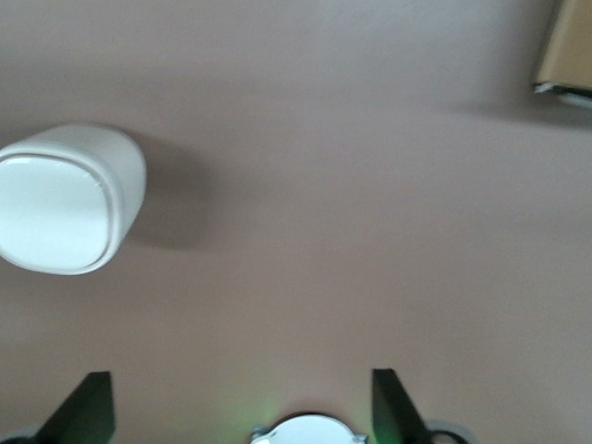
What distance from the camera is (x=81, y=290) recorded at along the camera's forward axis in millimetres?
616

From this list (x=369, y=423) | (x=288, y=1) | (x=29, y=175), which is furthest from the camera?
(x=369, y=423)

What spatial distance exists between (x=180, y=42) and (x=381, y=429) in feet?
1.54

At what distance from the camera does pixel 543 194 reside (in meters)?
0.59

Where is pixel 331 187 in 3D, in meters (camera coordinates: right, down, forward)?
(0.044, -0.044, 0.570)

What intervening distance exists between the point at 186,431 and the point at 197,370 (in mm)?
130

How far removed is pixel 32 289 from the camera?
2.008 feet

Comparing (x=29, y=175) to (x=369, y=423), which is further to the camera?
(x=369, y=423)

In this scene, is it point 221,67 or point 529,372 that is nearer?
point 221,67

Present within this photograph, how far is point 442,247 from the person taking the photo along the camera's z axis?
2.008ft

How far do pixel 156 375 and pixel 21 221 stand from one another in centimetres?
35.3

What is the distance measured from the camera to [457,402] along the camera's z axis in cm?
72.7

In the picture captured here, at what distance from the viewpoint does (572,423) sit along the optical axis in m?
0.76

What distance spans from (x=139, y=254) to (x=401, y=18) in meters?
0.43

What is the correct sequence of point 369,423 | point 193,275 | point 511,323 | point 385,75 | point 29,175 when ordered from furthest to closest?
point 369,423 > point 511,323 > point 193,275 > point 385,75 > point 29,175

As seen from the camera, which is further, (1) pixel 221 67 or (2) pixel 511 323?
(2) pixel 511 323

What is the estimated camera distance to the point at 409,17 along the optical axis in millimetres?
492

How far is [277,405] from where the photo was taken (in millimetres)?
716

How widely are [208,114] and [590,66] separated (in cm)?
39.9

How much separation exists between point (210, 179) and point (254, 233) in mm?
91

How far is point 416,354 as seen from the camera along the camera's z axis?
2.245ft

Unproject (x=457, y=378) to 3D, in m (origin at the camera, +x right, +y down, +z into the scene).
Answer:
(0.247, 0.240, 0.708)

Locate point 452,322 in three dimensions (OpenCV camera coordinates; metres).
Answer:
(0.225, 0.144, 0.663)
